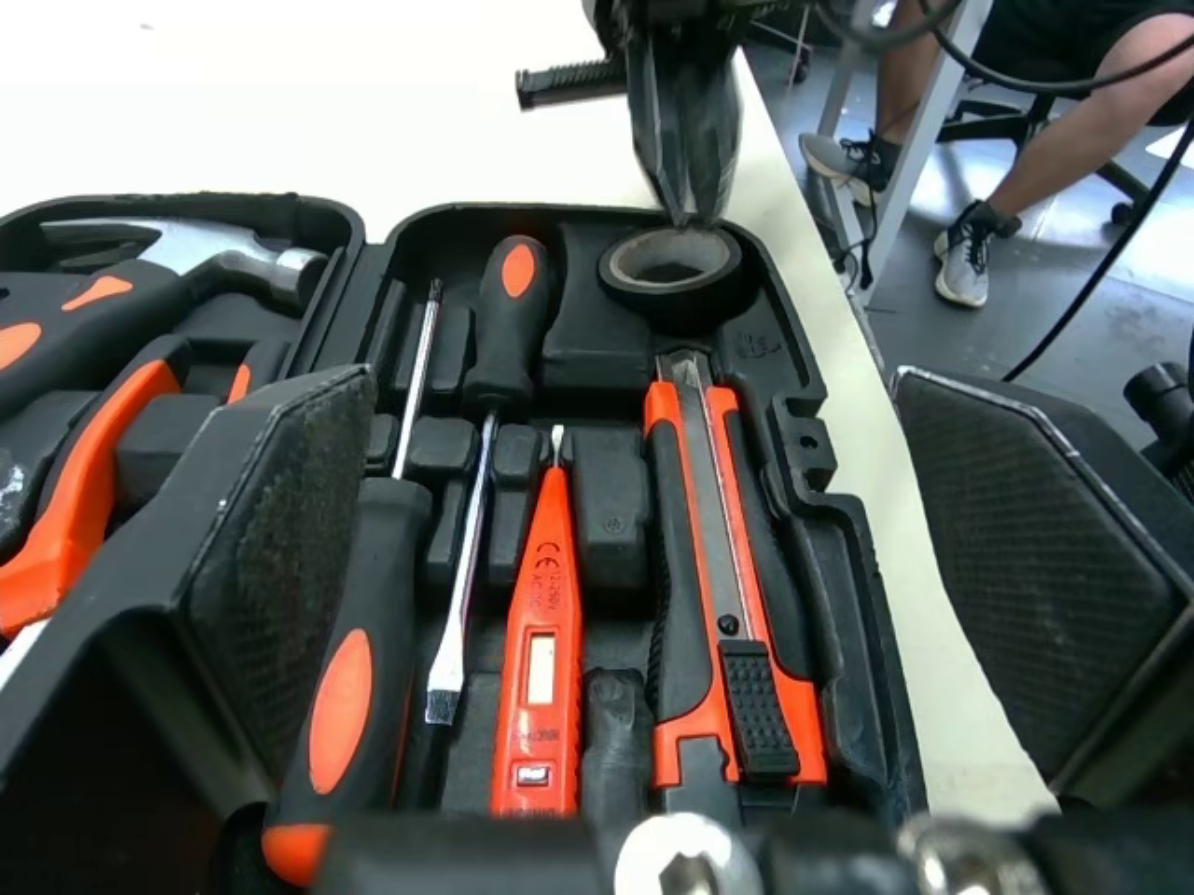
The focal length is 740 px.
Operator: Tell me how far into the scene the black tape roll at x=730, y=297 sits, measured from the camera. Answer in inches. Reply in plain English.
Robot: The picture puts the black tape roll at x=730, y=297 at a depth of 10.1 inches.
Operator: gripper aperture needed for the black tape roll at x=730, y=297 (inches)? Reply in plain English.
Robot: The black tape roll at x=730, y=297 is approximately 1.9 inches in width.
